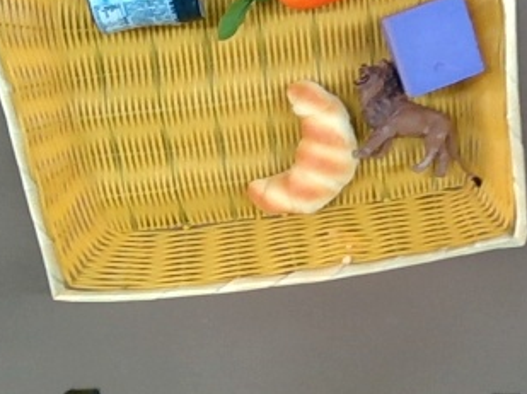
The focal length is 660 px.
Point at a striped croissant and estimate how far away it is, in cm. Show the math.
Pixel: (326, 164)
Edges: (289, 211), (334, 96)
Span in pixels = sqrt((334 - 289)**2 + (211 - 96)**2) = 123 px
True span ~ 10.3 cm
Depth = focal length * true span / span in pixels = 660 * 10.3 / 123 = 55.3 cm
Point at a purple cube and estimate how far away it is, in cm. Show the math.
Pixel: (432, 36)
Edges: (420, 5), (449, 84)
Span in pixels = sqrt((449 - 420)**2 + (84 - 5)**2) = 84 px
True span ~ 6.1 cm
Depth = focal length * true span / span in pixels = 660 * 6.1 / 84 = 47.9 cm
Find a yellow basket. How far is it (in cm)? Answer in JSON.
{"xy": [144, 130], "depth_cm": 55.3}
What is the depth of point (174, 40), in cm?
53.5
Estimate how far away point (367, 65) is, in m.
0.53
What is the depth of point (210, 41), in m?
0.54
